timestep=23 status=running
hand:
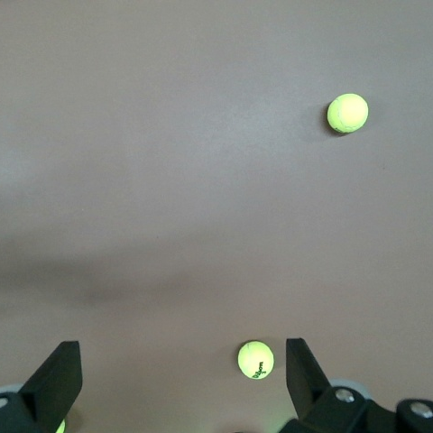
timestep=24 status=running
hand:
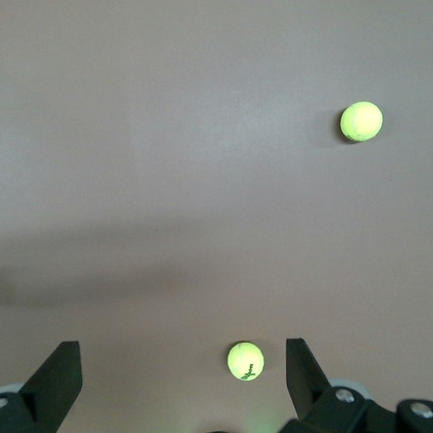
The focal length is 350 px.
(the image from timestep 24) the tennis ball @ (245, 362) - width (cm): 7.1
